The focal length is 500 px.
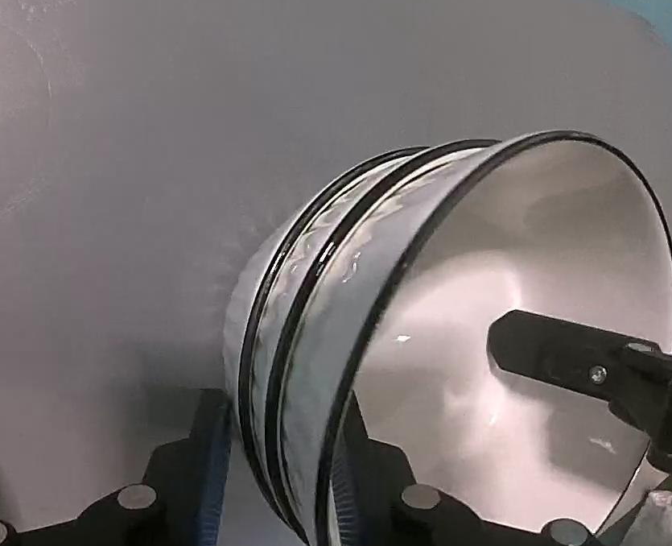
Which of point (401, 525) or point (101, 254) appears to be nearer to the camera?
point (401, 525)

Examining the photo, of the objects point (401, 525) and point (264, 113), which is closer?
point (401, 525)

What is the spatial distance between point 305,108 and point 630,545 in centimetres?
34.8

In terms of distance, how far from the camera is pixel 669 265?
0.407ft

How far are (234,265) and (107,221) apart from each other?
37 mm

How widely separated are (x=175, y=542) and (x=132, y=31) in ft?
0.425

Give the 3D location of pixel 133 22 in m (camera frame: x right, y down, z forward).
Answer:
(-0.056, -0.073, 0.123)

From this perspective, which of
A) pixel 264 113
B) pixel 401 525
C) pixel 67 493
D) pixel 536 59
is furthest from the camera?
pixel 536 59

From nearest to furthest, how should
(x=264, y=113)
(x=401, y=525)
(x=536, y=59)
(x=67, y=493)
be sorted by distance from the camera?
(x=401, y=525) < (x=67, y=493) < (x=264, y=113) < (x=536, y=59)

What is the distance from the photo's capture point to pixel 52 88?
0.113 m

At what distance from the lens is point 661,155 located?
26.1 cm

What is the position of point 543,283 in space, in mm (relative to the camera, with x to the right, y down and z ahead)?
(62, 3, 141)

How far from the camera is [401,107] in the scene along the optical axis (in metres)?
0.165

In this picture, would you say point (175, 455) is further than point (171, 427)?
No

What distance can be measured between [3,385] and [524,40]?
0.784ft

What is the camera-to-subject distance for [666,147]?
10.45 inches

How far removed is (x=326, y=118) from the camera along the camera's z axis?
0.151 meters

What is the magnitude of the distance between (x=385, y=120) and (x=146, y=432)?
122 mm

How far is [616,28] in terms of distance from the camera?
24.5 cm

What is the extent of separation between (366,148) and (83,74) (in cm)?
9.0

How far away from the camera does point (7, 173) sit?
0.353ft

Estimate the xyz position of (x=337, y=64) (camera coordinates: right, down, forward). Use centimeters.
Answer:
(0.2, -6.8, 15.4)

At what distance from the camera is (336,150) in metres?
0.153
